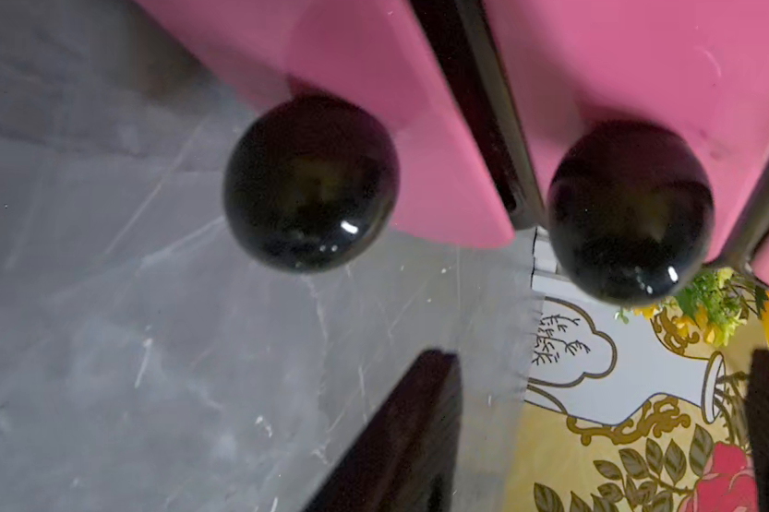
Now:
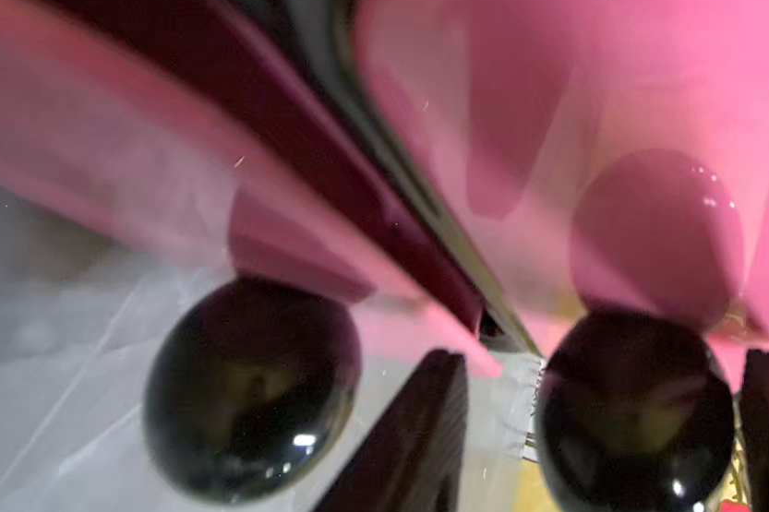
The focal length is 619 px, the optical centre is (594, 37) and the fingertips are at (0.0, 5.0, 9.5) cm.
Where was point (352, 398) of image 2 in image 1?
[389, 211]
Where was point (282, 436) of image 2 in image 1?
[334, 222]
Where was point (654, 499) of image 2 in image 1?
[642, 260]
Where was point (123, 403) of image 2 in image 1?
[193, 219]
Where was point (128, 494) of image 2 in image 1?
[196, 299]
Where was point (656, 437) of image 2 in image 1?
[650, 223]
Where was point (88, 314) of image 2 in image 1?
[167, 133]
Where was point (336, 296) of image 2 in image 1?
[382, 117]
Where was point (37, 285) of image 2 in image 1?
[131, 95]
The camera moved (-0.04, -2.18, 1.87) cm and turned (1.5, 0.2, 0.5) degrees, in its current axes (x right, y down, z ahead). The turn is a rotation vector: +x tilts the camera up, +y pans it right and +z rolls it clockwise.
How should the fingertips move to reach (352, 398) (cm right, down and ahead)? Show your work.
In image 1: (389, 211)
Lens distortion: small
With the camera's turn undone = (389, 211) rotated by (-1.5, -0.2, -0.5) degrees = (387, 231)
Disparity in y = 231 - 398 = -167 px
Pixels from centre = 231 - 37 = 194 px
Depth = (focal length * move down - pixels from centre * move ahead) / disparity = (619 * (-2.18) - 194 * 1.87) / (-167) = (-1349.42 - 362.78) / (-167) = -1712.2 / (-167) = 10.3 cm
Right of the camera: about -4.0 cm
Down from the camera: about 5.7 cm
Offset = (right, down, depth) - fingertips = (-4.0, 5.7, 10.3) - (0.0, 5.0, 9.5) = (-4.0, 0.7, 0.8) cm
Between the fingers? maybe
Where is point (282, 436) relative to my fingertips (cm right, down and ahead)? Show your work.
In image 1: (334, 222)
Lens distortion: small
With the camera's turn undone = (334, 222) rotated by (-1.5, -0.2, -0.5) degrees = (331, 242)
Disparity in y = 242 - 436 = -194 px
Pixels from centre = 242 - 37 = 205 px
Depth = (focal length * move down - pixels from centre * move ahead) / disparity = (619 * (-2.18) - 205 * 1.87) / (-194) = (-1349.42 - 383.35) / (-194) = -1732.77 / (-194) = 8.9 cm
Right of the camera: about -4.5 cm
Down from the camera: about 5.4 cm
Offset = (right, down, depth) - fingertips = (-4.5, 5.4, 8.9) - (0.0, 5.0, 9.5) = (-4.5, 0.4, -0.6) cm
Between the fingers? maybe
